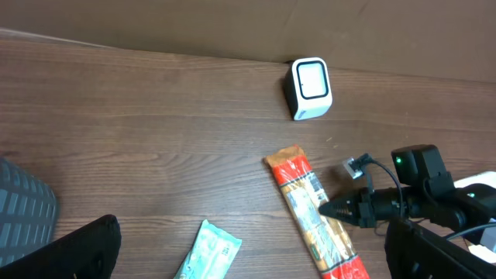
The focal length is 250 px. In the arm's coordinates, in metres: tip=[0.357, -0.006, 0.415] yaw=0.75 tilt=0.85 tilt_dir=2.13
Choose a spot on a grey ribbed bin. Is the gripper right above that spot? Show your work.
Grey ribbed bin: pixel (28, 201)
Spot straight below the gripper: (199, 237)
Gap right in the picture ≈ -0.241 m
Gap up in the picture ≈ 0.041 m
Picture right, in the arm's axes = (cos(yaw), sin(yaw)) = (cos(0.75), sin(0.75)) = (0.732, 0.682)
Picture up, in the arm's axes = (-sin(yaw), cos(yaw)) = (-0.682, 0.732)
Move = gap right × picture right + gap up × picture up = -0.241 × (0.732, 0.682) + 0.041 × (-0.682, 0.732) = (-0.204, -0.134) m
Goal = tip + move = (0.357, -0.006) + (-0.204, -0.134) = (0.153, -0.140) m
Length of the move = √((-0.204)² + (-0.134)²) = 0.244 m
Lined up (within 0.02 m)? 0.244 ≥ 0.02, so no
